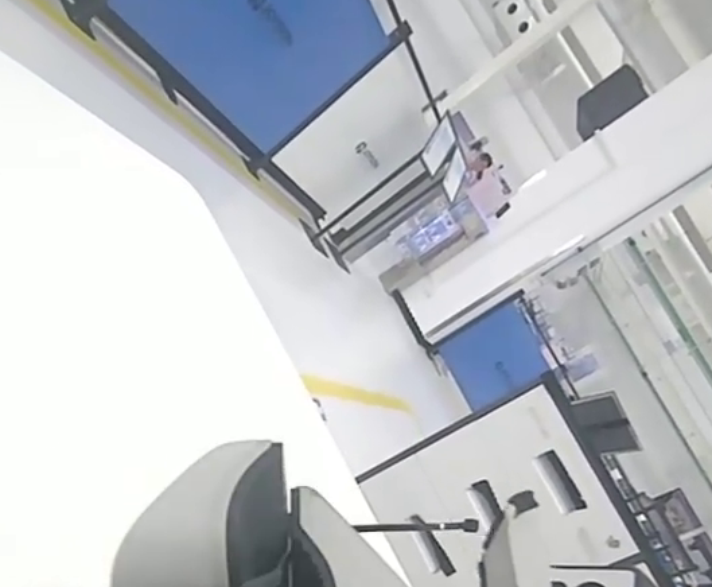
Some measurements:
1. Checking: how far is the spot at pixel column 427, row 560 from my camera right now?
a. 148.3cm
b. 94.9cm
b.
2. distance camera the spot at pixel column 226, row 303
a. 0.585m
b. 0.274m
a.
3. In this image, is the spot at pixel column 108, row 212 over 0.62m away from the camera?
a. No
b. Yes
a.
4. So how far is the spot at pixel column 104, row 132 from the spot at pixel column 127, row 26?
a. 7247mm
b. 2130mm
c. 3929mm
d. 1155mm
b.
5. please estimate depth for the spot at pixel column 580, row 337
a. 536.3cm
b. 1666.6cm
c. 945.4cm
a.
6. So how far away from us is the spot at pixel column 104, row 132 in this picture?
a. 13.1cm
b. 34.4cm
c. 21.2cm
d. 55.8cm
d.
